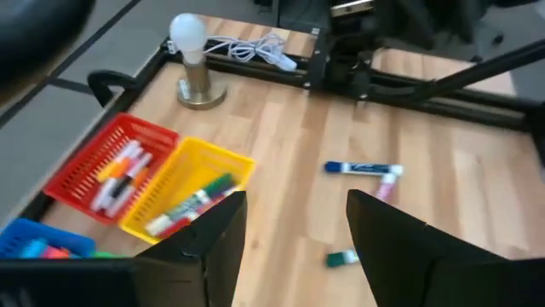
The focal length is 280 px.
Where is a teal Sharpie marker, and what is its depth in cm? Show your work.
Position in the image: (199, 199)
Edges: (148, 232), (232, 178)
Span in pixels = sqrt((232 - 148)^2 + (232 - 178)^2) = 100 px
Actual span ≈ 13.3 cm
Distance = focal length * actual span / span in pixels = 280 * 13.3 / 100 = 37.2 cm
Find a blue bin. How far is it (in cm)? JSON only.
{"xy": [25, 230], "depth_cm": 33.1}
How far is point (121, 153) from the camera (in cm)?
43.0
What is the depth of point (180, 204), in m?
0.387
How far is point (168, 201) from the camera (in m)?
0.397
